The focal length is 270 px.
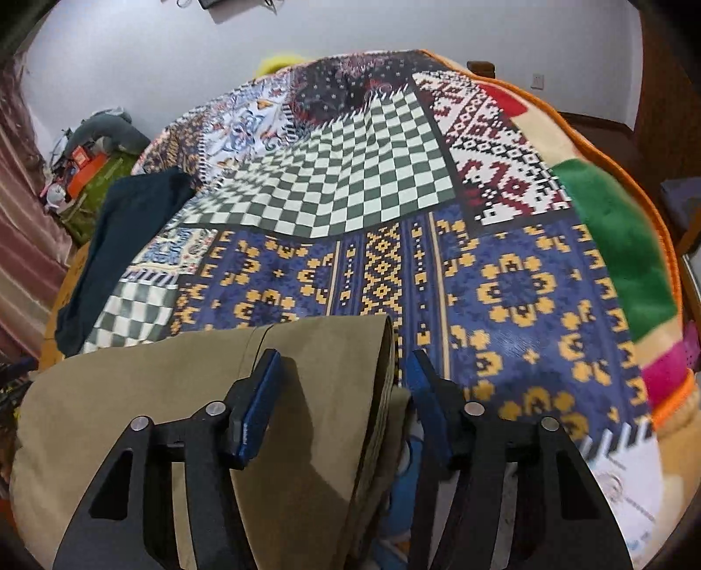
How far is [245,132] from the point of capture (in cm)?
38.5

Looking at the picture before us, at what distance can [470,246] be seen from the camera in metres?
0.143

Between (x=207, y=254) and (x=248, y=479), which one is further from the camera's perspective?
(x=207, y=254)

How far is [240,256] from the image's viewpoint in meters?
0.192

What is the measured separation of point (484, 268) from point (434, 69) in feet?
0.996

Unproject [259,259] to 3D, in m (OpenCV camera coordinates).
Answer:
(-0.061, -0.023, 0.195)

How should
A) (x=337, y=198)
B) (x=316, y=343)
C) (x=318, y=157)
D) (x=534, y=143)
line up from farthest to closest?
(x=318, y=157)
(x=337, y=198)
(x=534, y=143)
(x=316, y=343)

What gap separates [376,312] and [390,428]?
69 millimetres

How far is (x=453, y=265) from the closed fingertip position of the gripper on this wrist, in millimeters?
81

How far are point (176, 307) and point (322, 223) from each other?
13.5cm

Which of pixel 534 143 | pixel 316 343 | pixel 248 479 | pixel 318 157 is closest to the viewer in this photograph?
pixel 248 479

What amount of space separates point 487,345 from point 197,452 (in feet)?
0.395

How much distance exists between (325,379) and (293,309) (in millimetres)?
79

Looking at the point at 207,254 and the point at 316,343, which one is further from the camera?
the point at 207,254

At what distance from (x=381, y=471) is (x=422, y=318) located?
7.9 cm

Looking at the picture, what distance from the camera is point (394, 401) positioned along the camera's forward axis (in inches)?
4.40

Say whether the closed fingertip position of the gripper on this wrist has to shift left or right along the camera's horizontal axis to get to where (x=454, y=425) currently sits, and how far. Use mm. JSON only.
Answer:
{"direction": "right", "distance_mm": 32}

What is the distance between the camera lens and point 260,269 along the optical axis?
0.191 meters

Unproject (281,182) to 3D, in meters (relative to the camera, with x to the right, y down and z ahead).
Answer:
(-0.061, -0.110, 0.256)

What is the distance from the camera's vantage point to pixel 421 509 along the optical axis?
81 millimetres

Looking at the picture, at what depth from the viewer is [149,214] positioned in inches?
12.36

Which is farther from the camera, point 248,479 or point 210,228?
point 210,228

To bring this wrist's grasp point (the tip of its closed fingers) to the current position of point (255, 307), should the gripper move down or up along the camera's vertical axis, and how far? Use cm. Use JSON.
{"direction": "up", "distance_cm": 2.5}

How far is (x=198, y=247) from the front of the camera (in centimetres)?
19.4

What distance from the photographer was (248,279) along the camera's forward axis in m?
0.184

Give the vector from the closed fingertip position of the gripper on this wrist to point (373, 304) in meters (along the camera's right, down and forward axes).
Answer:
(0.018, -0.028, 0.030)

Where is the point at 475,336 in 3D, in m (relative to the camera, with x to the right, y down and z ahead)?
(0.063, 0.022, 0.116)
